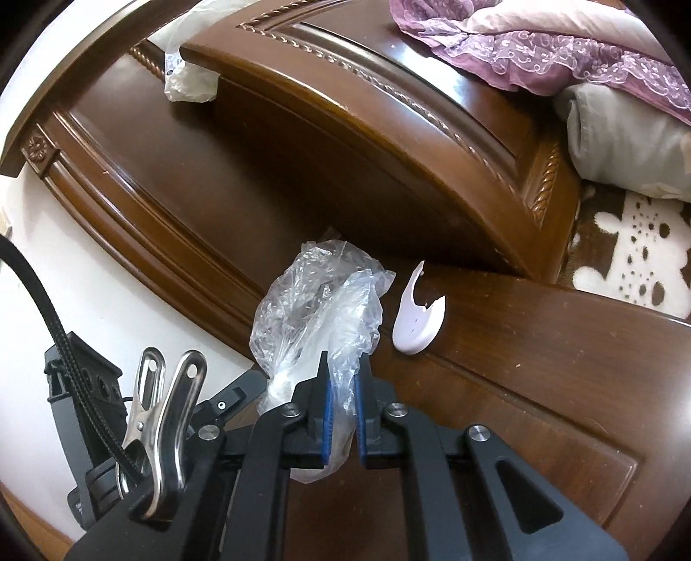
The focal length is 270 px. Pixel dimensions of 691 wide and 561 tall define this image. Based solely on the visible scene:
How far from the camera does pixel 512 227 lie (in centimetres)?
13.7

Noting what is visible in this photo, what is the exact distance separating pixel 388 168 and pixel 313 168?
0.080 meters

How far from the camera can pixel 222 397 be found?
16.2cm

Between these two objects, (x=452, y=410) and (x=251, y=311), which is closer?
(x=452, y=410)

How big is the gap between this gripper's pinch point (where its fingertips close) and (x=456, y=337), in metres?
0.064

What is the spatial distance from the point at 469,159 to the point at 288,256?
8.06 inches

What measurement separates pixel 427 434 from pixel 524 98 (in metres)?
0.260

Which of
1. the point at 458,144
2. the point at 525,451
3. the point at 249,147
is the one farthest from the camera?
the point at 249,147

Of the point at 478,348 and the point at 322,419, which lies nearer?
the point at 322,419

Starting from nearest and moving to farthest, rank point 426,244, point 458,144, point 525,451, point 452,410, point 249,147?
point 525,451 → point 452,410 → point 458,144 → point 426,244 → point 249,147

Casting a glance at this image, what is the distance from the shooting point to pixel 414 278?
0.190 m

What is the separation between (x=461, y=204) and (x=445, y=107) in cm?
7.3

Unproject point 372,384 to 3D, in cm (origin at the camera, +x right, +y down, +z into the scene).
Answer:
(1.0, 3.6, 9.5)

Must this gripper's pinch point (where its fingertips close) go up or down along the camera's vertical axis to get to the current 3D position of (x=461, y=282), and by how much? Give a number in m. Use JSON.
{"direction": "up", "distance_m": 0.041}

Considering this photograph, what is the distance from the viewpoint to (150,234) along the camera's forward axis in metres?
0.199

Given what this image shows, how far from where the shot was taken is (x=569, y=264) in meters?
0.151

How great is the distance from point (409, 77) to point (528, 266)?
0.149 m

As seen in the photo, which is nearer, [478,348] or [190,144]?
[478,348]

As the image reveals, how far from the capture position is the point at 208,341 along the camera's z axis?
11.13 inches

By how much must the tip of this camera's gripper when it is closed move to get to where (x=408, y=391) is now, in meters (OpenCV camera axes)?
(0.035, 0.022, 0.011)

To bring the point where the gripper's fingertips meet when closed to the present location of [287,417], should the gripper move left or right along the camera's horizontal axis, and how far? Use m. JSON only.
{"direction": "left", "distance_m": 0.019}

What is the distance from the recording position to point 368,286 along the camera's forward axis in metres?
0.170

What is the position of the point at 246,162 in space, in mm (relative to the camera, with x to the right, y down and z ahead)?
(-101, -130, 237)

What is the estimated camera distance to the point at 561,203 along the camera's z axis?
14.6 cm

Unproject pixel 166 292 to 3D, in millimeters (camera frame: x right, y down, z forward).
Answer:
(-175, 3, 218)

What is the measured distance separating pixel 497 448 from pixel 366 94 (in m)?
0.180

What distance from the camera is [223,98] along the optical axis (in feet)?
0.548
